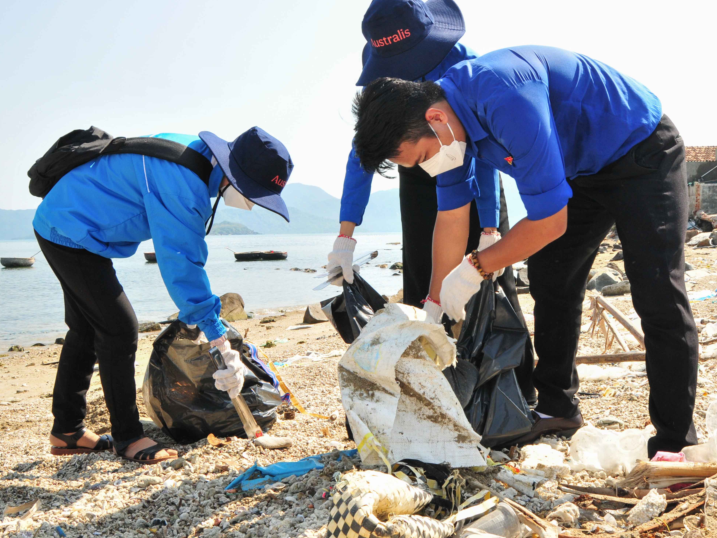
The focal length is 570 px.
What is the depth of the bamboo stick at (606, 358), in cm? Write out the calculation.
Edges: (575, 360), (645, 355)
True span ≈ 38.4 cm
Span in the image = √((645 - 575)² + (360 - 355)²) = 70 px
Distance = focal length · true span / span in the image = 570 · 38.4 / 70 = 312.7 cm
